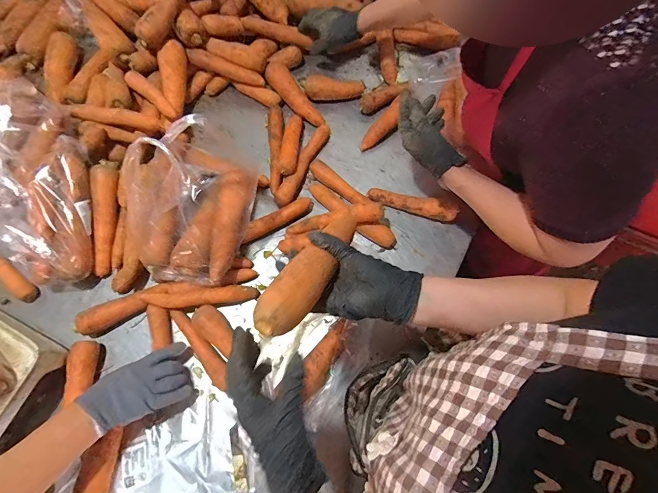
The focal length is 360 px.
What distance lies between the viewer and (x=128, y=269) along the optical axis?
2.068ft

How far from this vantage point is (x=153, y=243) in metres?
0.601

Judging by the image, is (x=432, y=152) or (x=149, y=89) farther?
(x=149, y=89)

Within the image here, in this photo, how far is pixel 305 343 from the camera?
0.619 meters

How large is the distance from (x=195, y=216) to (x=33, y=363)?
0.328 metres

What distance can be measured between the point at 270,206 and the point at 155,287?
264 mm

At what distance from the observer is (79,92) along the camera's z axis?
785mm

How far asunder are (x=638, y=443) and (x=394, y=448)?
0.600 ft

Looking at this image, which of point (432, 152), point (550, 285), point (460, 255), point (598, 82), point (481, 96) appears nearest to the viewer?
point (598, 82)

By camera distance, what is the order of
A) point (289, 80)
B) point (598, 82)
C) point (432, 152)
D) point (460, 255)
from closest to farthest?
point (598, 82)
point (432, 152)
point (460, 255)
point (289, 80)

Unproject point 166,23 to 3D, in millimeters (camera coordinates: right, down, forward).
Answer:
(-320, -441, 717)

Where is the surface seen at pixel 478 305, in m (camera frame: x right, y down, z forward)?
(0.158, 0.061, 0.373)

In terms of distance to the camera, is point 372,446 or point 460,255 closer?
point 372,446

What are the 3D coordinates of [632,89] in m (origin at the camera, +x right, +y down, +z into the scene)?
(0.251, -0.130, 0.296)

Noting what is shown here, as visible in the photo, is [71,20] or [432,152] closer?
[432,152]

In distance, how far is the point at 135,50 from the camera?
763mm

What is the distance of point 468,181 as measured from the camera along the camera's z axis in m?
0.550

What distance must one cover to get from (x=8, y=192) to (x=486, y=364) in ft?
2.597

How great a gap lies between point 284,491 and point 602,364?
0.933 feet

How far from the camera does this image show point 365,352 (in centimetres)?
55.7

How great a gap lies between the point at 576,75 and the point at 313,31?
59.9 cm

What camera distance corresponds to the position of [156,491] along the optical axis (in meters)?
0.555

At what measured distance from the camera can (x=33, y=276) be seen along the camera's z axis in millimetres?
623
